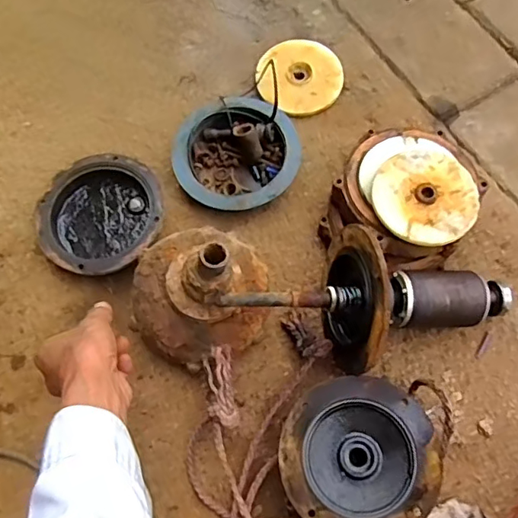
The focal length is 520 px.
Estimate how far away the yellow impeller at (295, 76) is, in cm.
69.4
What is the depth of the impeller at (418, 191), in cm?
54.4
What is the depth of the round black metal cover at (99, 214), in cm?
62.6
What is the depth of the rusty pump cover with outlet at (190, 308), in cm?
52.6
